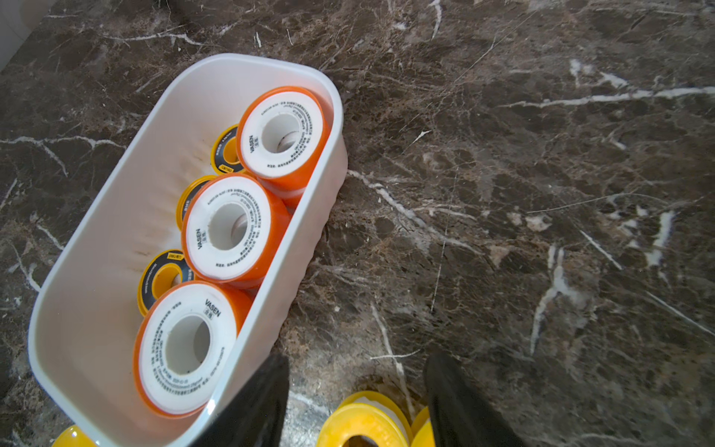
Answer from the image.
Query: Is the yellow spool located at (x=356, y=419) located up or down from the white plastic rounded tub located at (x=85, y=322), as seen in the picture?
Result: down
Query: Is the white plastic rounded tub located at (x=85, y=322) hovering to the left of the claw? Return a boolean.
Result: true
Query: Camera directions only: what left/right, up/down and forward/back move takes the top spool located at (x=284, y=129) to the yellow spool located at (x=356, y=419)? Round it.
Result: right by 6 centimetres, then down by 18 centimetres, then back by 5 centimetres
